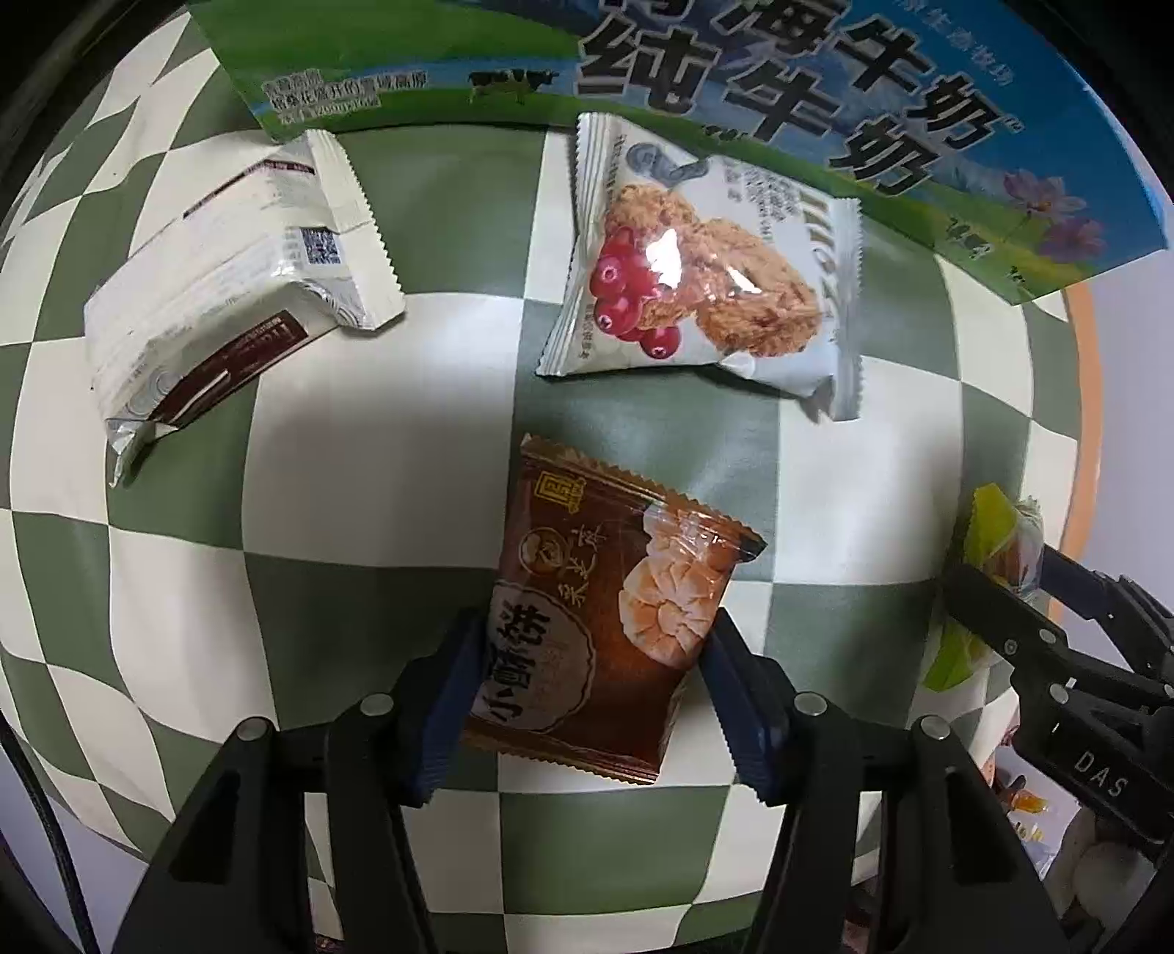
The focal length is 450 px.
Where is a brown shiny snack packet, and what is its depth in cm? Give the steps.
Position in the image: (610, 624)
Edge pixels: (494, 587), (700, 650)
Apparent size = sqrt((700 - 494)^2 + (650 - 587)^2) = 215 px
Real size: about 4.9 cm
Depth = focal length * real size / apparent size = 450 * 4.9 / 215 = 10.3 cm
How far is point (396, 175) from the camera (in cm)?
9.9
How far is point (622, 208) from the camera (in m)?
0.091
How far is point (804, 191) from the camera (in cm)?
10.5
